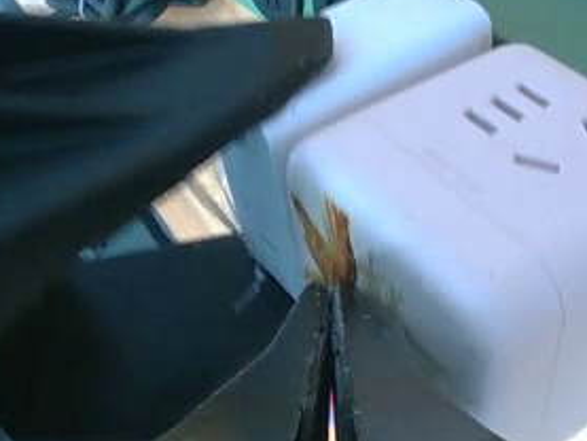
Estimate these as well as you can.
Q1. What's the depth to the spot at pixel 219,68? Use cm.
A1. Roughly 15.1 cm.

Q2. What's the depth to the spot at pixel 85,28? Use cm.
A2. Roughly 16.1 cm.

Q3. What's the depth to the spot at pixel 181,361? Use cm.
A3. Roughly 18.4 cm.

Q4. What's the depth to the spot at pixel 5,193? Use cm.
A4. Roughly 13.8 cm.

